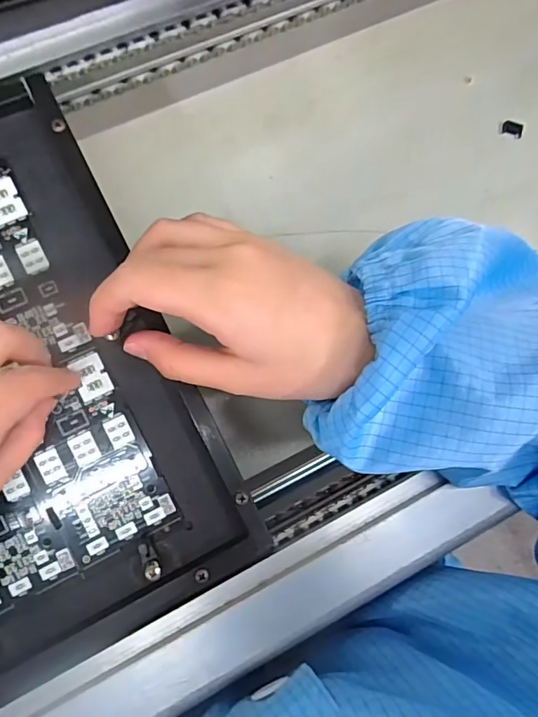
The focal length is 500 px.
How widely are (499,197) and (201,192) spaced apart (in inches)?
9.89

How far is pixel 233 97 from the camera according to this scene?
0.392 meters

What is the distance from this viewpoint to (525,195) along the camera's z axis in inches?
17.25

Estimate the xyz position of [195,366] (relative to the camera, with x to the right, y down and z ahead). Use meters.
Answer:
(-0.031, 0.004, 0.208)

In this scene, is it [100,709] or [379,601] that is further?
[379,601]

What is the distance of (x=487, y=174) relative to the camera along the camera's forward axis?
0.431 metres

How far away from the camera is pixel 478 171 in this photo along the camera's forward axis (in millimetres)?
430

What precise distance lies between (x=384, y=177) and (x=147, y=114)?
0.621 ft

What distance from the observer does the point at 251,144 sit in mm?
393

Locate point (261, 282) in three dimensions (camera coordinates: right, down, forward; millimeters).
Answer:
(-3, -29, 190)

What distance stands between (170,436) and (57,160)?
0.505 ft

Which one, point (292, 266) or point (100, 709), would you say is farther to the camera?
point (100, 709)

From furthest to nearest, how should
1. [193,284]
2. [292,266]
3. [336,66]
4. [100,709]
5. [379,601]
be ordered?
[336,66] → [379,601] → [100,709] → [292,266] → [193,284]

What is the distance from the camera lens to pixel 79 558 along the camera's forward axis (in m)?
0.244

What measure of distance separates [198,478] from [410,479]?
0.391 ft

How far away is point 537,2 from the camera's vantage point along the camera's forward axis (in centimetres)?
43.8

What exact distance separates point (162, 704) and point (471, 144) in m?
0.454

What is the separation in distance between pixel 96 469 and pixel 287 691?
5.36 inches

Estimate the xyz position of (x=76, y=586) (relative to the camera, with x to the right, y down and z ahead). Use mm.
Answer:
(-97, 115, 243)

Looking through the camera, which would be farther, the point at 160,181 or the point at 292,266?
the point at 160,181

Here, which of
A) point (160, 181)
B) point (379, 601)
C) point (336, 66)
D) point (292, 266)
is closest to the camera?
point (292, 266)

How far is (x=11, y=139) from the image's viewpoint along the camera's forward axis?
25.3cm

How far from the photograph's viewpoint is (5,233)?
0.249 m
